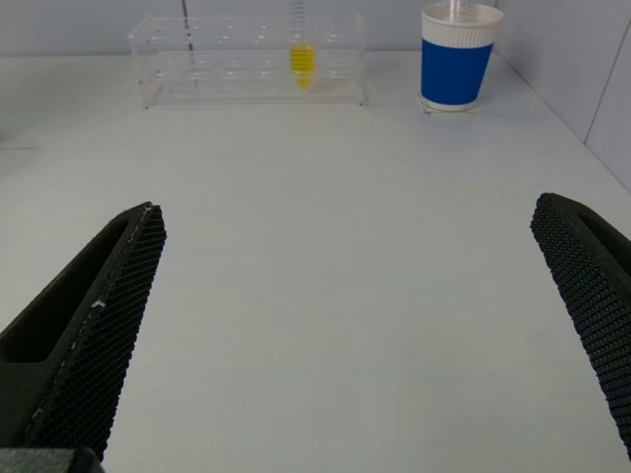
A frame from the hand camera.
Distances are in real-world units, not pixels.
Tell me how far it is between pixel (607, 176) and pixel (398, 319).

The distance is about 24.9 centimeters.

Tell me how far it is between pixel (40, 88) and pixel (377, 293).

The distance is about 49.3 centimeters.

Tell me how far it is between pixel (514, 260) and pixel (19, 291).

The distance is about 31.6 centimeters.

